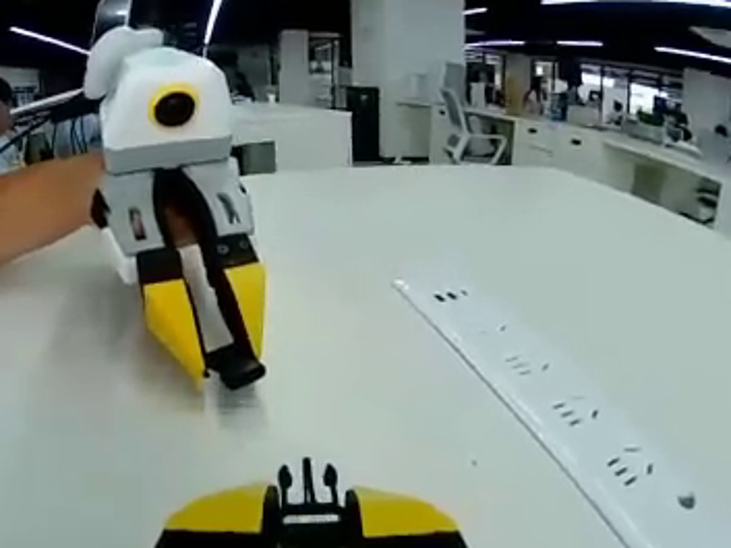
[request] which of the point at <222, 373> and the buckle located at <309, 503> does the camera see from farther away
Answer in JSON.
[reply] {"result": "point at <222, 373>"}
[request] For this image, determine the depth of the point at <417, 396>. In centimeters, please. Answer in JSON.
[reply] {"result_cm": 20.2}
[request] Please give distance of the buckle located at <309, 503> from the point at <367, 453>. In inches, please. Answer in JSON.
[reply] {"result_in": 2.0}
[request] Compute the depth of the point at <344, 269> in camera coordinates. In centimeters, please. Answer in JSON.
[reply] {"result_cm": 33.4}
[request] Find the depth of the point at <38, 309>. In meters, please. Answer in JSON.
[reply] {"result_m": 0.259}
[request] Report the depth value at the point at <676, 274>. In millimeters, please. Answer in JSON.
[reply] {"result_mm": 360}
